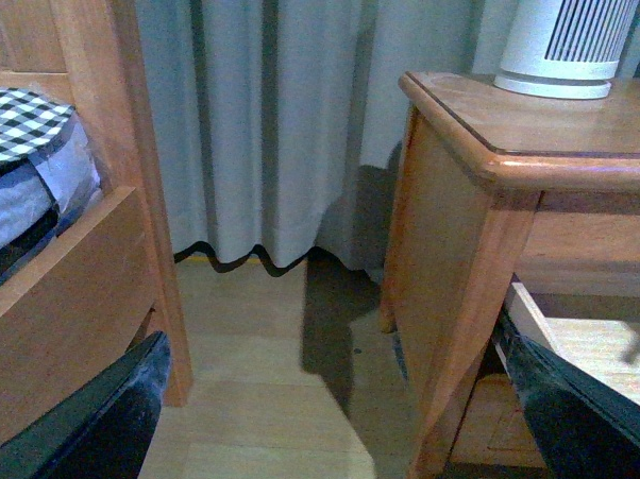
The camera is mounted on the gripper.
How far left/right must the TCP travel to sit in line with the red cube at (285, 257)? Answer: No red cube visible.
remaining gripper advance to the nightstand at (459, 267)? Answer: 26.0 cm.
